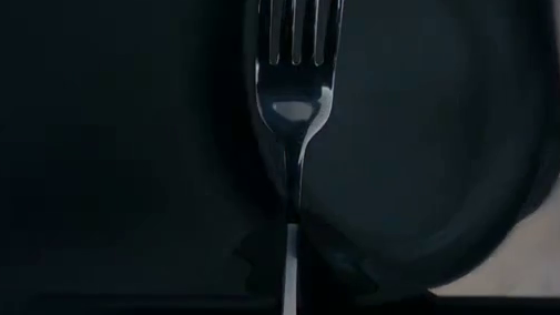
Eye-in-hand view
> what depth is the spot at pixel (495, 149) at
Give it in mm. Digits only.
294
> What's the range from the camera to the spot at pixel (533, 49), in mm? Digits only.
306
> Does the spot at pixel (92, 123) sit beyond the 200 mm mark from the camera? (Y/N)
N
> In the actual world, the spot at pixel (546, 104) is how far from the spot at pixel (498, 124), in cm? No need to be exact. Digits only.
6
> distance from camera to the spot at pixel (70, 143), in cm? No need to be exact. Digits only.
15
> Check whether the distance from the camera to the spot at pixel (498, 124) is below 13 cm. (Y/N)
N
